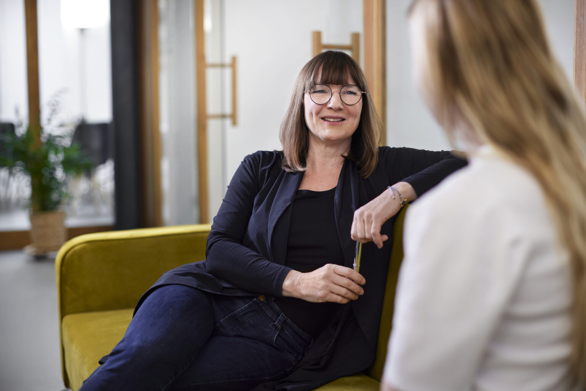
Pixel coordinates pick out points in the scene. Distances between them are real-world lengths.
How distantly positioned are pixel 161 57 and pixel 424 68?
4.20 metres

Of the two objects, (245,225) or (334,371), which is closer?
(334,371)

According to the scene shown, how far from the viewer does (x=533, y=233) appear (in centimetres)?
52

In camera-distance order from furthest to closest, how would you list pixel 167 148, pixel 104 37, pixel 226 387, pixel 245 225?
pixel 104 37 → pixel 167 148 → pixel 245 225 → pixel 226 387

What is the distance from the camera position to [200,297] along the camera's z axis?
1328mm

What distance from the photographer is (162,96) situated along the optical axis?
14.7 feet

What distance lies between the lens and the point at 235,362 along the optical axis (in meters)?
1.21

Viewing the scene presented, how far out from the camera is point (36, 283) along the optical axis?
370 centimetres

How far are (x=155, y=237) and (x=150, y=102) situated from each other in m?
3.30

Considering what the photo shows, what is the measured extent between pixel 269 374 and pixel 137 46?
457 cm

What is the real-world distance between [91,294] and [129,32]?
3884mm

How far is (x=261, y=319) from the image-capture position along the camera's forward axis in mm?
1314

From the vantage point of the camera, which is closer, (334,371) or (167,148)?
(334,371)

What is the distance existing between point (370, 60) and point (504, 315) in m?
1.59

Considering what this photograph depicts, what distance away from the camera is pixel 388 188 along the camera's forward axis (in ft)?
4.18

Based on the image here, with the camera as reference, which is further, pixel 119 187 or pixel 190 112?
pixel 119 187

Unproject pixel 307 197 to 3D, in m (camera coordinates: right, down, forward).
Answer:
(0.04, 0.01, 1.44)

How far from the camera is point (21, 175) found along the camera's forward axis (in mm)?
4414

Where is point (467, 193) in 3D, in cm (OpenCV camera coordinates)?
(19, 0, 53)

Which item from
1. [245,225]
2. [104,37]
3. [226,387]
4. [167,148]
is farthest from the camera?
[104,37]

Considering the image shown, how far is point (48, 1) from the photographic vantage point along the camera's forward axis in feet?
16.3

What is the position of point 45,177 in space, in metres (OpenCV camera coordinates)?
(-2.21, -0.16, 4.36)
